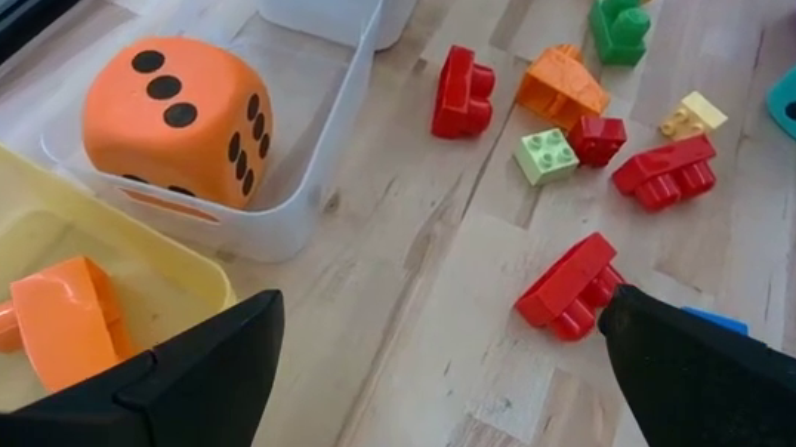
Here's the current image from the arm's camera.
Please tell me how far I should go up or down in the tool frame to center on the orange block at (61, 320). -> 7.6 centimetres down in the wrist view.
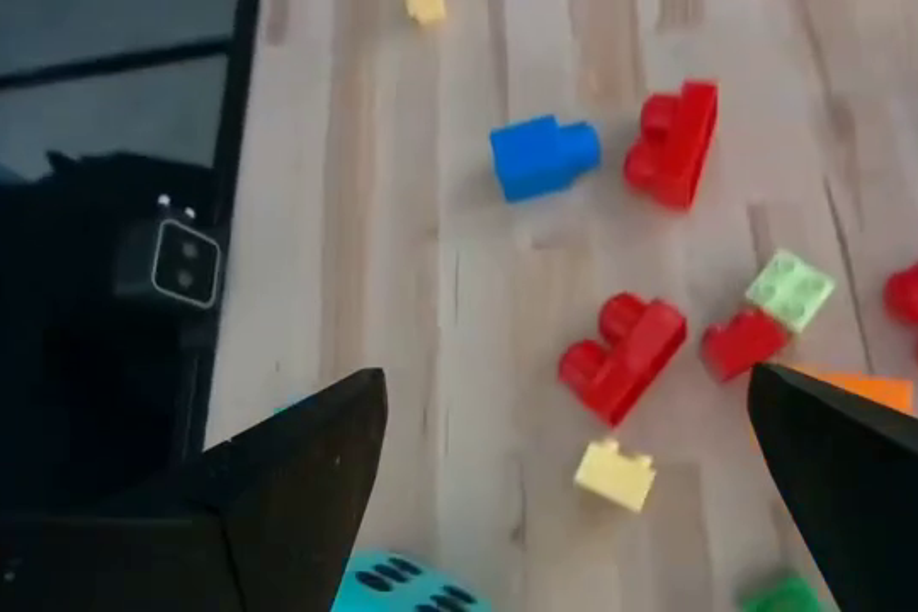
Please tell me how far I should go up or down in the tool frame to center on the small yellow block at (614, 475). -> 10.4 centimetres down in the wrist view.
